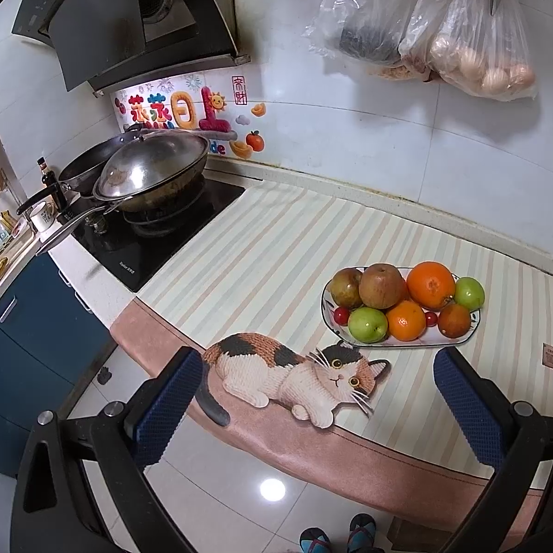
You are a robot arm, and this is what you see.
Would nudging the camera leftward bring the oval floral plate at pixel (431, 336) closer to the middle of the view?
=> No
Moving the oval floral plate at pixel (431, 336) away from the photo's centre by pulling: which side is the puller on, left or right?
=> Right
